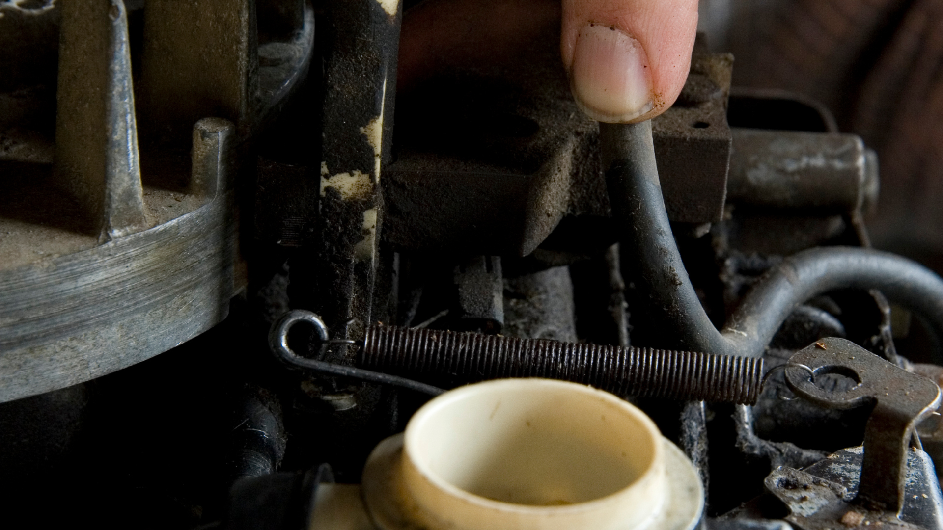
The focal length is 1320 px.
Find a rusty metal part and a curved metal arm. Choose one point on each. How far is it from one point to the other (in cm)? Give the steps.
Rusty metal part: pixel (560, 364), depth ≈ 17.3 cm
Curved metal arm: pixel (331, 368), depth ≈ 16.6 cm
Gap in the image plane ≈ 2.9 cm
Depth gap = 17.3 - 16.6 = 0.7 cm
Distance = sqrt(gap in the image plane^2 + depth gap^2) = sqrt(2.9^2 + 0.7^2) = 3.0 cm
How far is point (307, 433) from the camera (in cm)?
18.2
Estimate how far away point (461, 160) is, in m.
0.18
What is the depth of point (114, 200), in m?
0.16
